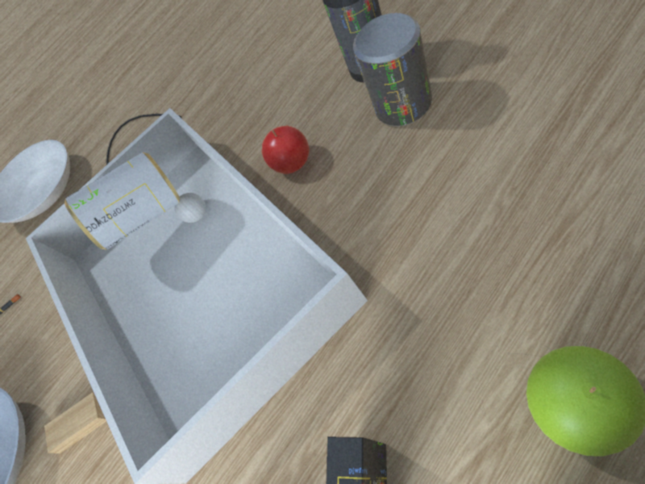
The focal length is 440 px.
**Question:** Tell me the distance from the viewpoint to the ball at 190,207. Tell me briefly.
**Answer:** The camera sees the ball at 190,207 at a depth of 569 millimetres.

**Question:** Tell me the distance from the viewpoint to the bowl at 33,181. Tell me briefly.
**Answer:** The camera sees the bowl at 33,181 at a depth of 774 millimetres.

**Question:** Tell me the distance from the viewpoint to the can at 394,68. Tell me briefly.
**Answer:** The camera sees the can at 394,68 at a depth of 475 millimetres.

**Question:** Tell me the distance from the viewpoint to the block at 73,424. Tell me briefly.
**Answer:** The camera sees the block at 73,424 at a depth of 503 millimetres.

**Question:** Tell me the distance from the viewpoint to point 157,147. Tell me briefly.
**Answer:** The camera sees point 157,147 at a depth of 629 millimetres.

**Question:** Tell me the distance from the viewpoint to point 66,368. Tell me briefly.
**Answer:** The camera sees point 66,368 at a depth of 566 millimetres.

